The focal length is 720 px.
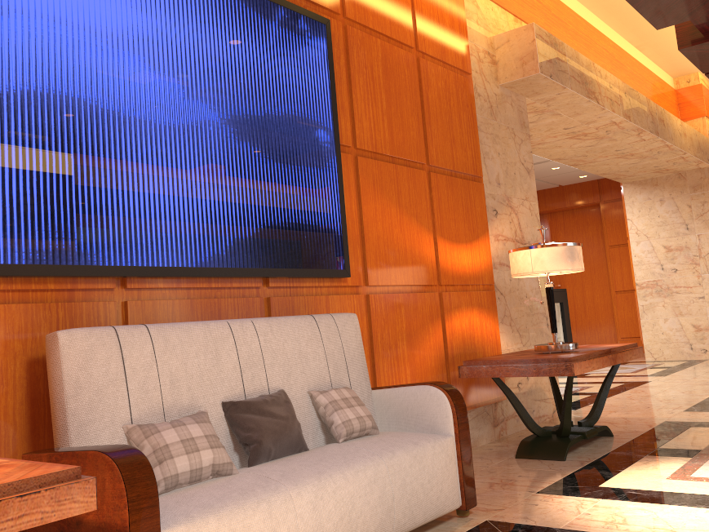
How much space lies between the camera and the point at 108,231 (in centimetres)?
273

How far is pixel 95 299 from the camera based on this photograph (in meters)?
2.73

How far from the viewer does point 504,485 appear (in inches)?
149

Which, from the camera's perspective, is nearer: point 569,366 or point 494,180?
point 569,366

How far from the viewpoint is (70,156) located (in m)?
2.63

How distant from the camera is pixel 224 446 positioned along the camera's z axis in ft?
8.87

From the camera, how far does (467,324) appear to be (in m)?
4.93

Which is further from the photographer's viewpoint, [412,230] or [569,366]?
[412,230]

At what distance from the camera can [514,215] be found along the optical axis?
5.85m

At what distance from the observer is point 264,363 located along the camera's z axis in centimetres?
297

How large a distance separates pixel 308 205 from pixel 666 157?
24.5ft

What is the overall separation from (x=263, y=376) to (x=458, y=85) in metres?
3.12

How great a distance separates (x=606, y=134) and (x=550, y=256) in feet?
13.6

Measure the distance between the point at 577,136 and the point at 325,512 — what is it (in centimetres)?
646

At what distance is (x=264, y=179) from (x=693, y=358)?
9.23 metres

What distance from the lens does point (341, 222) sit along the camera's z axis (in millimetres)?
3873

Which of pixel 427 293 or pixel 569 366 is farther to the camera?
pixel 427 293

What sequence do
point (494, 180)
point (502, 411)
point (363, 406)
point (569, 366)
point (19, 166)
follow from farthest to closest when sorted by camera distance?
point (494, 180), point (502, 411), point (569, 366), point (363, 406), point (19, 166)

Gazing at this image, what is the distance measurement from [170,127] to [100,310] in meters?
0.83

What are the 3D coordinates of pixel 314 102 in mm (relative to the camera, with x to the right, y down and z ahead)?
(-213, -872, 3810)

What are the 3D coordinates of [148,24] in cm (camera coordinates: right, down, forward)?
(-87, -102, 298)

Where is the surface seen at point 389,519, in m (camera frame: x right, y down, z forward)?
(0.13, 0.95, 2.76)

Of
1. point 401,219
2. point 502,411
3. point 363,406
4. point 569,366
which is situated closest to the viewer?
point 363,406
